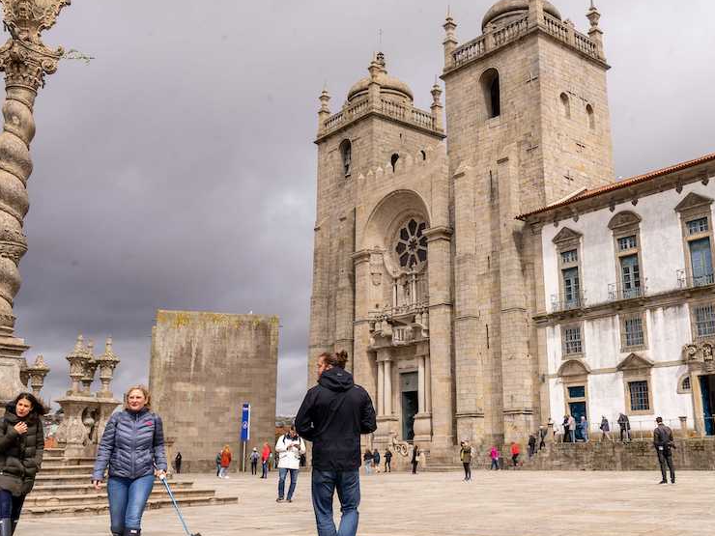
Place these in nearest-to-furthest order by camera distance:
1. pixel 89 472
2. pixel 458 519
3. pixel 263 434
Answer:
1. pixel 458 519
2. pixel 89 472
3. pixel 263 434

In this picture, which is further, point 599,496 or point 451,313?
point 451,313

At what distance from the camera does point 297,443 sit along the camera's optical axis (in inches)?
650

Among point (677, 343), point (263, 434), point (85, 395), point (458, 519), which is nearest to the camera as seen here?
point (458, 519)

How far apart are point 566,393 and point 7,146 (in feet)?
74.0

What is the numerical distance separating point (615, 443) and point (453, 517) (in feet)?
55.7

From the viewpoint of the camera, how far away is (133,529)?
258 inches

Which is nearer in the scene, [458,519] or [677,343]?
[458,519]

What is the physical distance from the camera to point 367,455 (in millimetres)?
35414

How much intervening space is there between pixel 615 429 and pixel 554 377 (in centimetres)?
360

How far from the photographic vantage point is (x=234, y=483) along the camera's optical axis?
87.2 feet

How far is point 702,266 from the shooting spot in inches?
1087

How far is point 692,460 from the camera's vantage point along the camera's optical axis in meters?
23.2

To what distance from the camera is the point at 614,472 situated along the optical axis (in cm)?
2424

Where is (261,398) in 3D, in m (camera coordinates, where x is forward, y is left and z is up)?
(41.68, 5.05, -6.97)

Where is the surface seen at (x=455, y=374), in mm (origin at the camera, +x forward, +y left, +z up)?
(35483, -4636, -4981)

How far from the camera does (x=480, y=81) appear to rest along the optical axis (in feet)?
126

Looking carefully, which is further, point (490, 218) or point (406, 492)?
point (490, 218)

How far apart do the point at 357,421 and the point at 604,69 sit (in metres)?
36.4

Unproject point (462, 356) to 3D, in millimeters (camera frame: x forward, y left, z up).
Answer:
(34490, -4820, -4056)

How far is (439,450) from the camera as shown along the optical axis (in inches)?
1374

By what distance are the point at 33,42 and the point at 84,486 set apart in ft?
38.3

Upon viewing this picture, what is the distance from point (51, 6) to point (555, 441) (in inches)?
887
